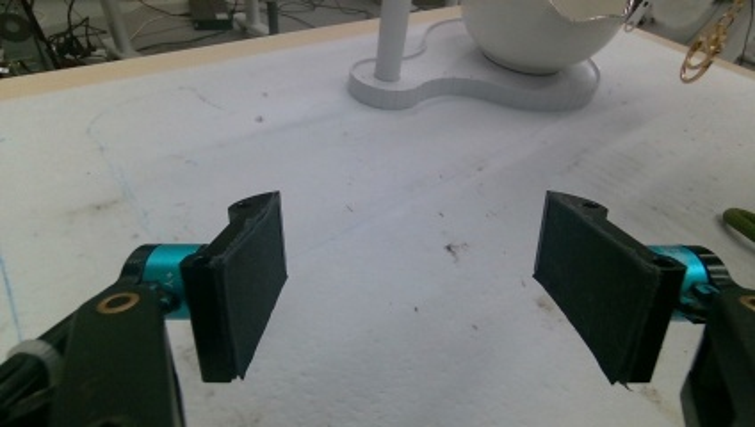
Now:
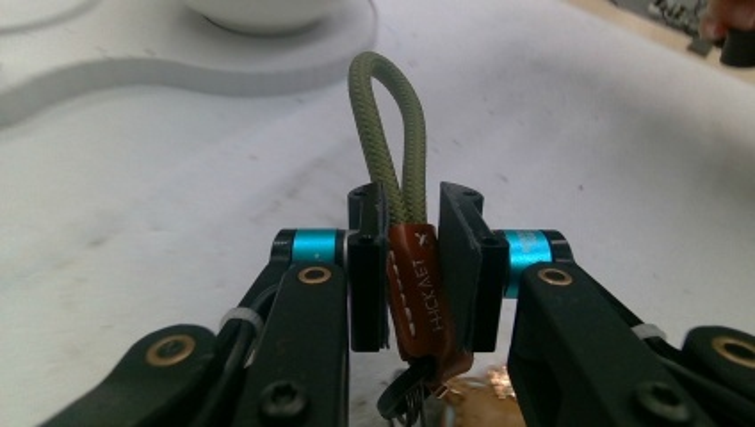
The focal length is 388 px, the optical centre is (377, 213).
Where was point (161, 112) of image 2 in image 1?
[479, 111]
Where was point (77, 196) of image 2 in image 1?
[457, 146]
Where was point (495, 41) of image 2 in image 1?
[682, 95]
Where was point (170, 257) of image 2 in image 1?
[519, 183]
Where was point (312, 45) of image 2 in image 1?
[563, 82]
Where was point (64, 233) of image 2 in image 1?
[460, 162]
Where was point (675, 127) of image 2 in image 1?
out of view
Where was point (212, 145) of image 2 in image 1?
[517, 132]
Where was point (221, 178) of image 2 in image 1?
[530, 150]
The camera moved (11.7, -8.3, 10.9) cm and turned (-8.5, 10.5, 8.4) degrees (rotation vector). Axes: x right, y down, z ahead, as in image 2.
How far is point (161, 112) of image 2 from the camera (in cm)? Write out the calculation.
In image 1: (479, 111)
Lens distortion: small
Without the rotation = (479, 111) rotated by (8.5, -10.5, -8.4) degrees = (389, 41)
Disparity in x = 389 - 161 = 228 px
Pixels from centre = 389 - 377 = 12 px
Depth = (focal length * move right - pixels from centre * move ahead) / disparity = (388 * 11.7 - 12 * 10.9) / 228 = (4539.6 - 130.8) / 228 = 4408.8 / 228 = 19.3 cm
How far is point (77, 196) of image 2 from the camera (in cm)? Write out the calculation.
In image 1: (457, 146)
Lens distortion: small
Without the rotation = (457, 146) rotated by (8.5, -10.5, -8.4) degrees = (372, 80)
Disparity in x = 372 - 77 = 295 px
Pixels from centre = 372 - 377 = -5 px
Depth = (focal length * move right - pixels from centre * move ahead) / disparity = (388 * 11.7 - (-5) * 10.9) / 295 = (4539.6 - (-54.5)) / 295 = 4594.1 / 295 = 15.6 cm
